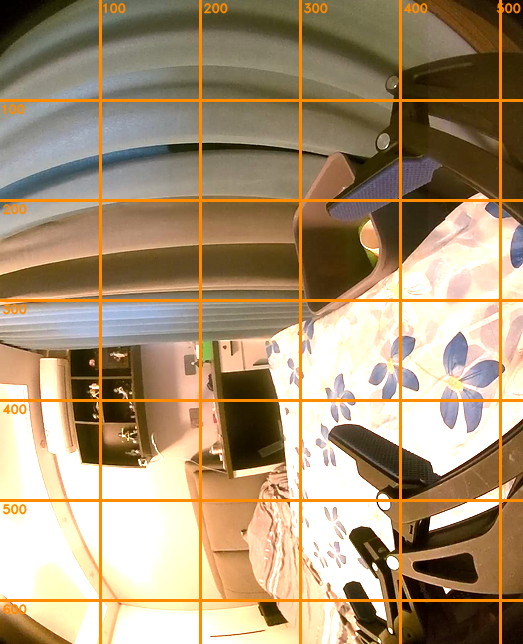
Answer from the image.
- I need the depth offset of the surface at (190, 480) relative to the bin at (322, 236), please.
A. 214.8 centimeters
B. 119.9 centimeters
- B.
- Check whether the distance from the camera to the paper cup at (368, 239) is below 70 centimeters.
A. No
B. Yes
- B.
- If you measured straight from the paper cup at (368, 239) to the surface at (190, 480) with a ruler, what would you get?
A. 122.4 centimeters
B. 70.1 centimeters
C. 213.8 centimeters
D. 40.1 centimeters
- C.
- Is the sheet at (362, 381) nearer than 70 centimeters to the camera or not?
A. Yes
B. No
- A.
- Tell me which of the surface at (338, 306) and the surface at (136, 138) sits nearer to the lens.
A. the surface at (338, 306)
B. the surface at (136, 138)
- B.
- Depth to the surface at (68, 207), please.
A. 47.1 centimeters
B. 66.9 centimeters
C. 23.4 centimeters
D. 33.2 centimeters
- D.
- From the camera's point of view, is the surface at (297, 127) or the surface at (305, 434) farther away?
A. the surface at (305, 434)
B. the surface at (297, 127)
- A.
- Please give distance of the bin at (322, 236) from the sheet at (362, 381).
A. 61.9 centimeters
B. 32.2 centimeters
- B.
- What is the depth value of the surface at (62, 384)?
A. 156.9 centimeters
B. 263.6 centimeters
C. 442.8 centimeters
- A.
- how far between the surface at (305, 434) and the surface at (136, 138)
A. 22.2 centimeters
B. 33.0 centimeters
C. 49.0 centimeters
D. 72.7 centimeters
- D.
